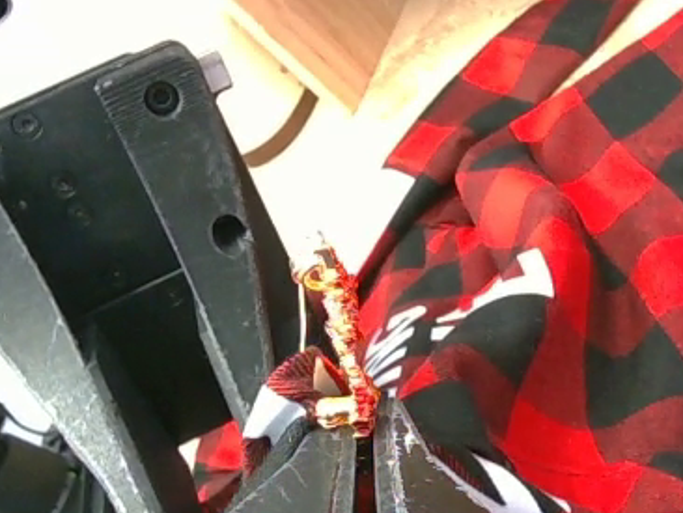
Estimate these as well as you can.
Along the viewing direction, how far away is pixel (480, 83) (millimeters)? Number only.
446
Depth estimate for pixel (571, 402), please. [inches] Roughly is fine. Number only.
10
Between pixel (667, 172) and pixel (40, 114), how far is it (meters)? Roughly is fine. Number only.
0.25
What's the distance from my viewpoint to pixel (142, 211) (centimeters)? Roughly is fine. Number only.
18
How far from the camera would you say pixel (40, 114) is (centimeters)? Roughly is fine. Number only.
17
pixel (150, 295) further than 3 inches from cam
Yep
